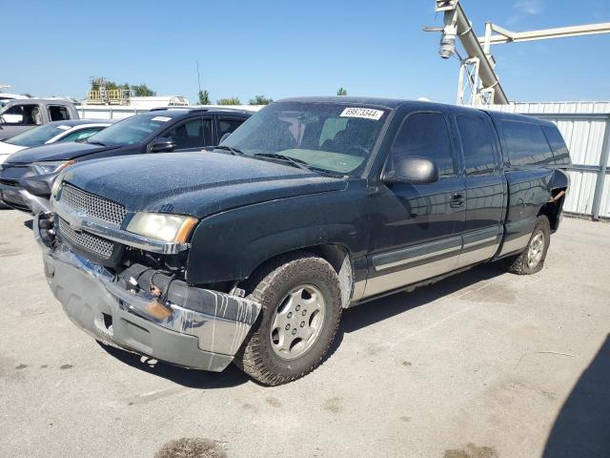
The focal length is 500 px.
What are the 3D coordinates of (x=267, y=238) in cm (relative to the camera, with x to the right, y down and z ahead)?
(-22, 5, 291)

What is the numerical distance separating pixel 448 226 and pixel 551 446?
6.31 ft

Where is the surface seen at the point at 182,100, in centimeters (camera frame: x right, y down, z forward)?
(-587, -614, 2395)

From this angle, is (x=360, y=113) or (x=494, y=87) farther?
(x=494, y=87)

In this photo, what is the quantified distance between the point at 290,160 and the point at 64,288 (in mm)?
1783

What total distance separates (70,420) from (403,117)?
3.08 meters

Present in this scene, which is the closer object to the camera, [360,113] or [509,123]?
[360,113]

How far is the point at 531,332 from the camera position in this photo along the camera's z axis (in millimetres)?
4551

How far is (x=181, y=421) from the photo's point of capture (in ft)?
9.44

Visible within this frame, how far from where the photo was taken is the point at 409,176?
3.54m

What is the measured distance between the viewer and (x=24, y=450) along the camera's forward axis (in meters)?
2.55

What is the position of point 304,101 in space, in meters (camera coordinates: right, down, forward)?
(0.00, -1.13, 4.43)

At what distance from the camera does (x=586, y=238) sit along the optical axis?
9.26m

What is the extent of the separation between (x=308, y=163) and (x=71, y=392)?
7.20 ft

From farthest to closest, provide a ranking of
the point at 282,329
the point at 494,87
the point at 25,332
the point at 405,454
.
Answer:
the point at 494,87
the point at 25,332
the point at 282,329
the point at 405,454

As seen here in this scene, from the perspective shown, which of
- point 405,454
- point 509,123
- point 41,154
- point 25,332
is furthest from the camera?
point 41,154

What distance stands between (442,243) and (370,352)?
1148 millimetres

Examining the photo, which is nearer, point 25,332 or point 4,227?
point 25,332

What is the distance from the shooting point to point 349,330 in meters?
4.30

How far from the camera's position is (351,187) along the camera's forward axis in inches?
136

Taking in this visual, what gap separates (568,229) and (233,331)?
30.4 ft

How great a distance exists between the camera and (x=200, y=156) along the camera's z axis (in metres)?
3.90

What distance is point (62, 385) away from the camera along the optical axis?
10.5 ft
